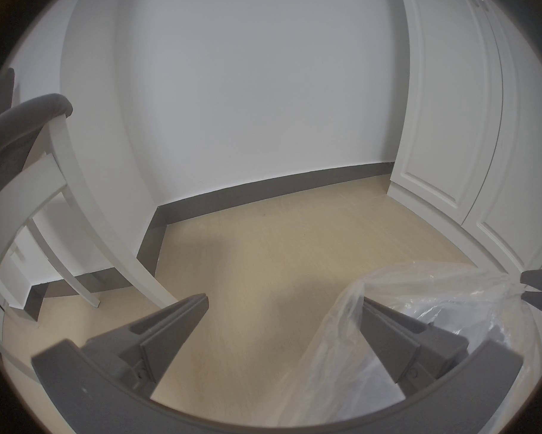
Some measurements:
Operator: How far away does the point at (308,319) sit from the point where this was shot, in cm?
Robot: Close to 28.7 centimeters.
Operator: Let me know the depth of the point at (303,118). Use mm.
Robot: About 544 millimeters.
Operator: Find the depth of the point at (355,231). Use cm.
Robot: It's roughly 49.6 centimeters from the lens.
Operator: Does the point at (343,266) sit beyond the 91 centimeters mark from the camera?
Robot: no
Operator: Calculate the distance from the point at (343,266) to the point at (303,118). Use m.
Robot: Roughly 0.560 meters in a straight line.
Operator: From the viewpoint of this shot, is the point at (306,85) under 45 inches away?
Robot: yes
